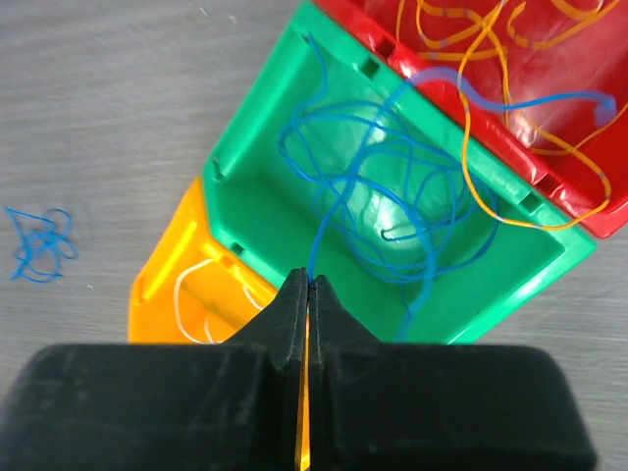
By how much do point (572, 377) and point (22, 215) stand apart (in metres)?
0.468

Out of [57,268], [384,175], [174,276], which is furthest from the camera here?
[57,268]

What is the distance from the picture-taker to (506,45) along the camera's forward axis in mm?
206

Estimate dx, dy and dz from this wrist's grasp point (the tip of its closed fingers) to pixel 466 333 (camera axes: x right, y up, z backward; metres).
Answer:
(0.077, -0.030, -0.039)

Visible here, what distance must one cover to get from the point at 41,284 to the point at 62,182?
0.116 metres

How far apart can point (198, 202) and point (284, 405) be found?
0.648ft

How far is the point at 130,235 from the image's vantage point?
321mm

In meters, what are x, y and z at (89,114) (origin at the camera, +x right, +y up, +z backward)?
(-0.174, 0.093, -0.293)

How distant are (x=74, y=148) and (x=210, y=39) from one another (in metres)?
0.149

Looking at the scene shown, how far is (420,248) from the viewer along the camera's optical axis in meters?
0.260

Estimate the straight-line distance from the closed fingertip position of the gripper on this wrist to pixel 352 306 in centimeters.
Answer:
10.0

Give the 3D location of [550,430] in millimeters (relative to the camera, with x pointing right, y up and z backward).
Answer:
(19, -16, -30)

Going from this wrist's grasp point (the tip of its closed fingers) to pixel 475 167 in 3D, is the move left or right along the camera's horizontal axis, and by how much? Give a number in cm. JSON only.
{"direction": "right", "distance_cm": 7.1}

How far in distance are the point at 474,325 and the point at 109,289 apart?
0.311 m

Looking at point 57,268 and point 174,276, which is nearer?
point 174,276

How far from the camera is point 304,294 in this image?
118 mm

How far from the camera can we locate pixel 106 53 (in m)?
0.273

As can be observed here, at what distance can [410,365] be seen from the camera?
0.034m

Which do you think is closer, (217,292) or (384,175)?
(384,175)

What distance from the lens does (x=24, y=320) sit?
39.2cm

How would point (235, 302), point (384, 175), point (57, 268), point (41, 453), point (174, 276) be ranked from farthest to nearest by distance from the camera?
point (57, 268), point (235, 302), point (174, 276), point (384, 175), point (41, 453)

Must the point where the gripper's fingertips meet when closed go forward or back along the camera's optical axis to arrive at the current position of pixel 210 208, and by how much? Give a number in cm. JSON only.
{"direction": "forward", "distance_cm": 7.0}

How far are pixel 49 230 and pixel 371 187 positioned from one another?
0.955 feet

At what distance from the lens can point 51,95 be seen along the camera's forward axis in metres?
0.296

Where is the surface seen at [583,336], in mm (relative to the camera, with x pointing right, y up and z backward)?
(179, -68, -255)

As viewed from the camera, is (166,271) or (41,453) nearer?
(41,453)

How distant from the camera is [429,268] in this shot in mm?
259
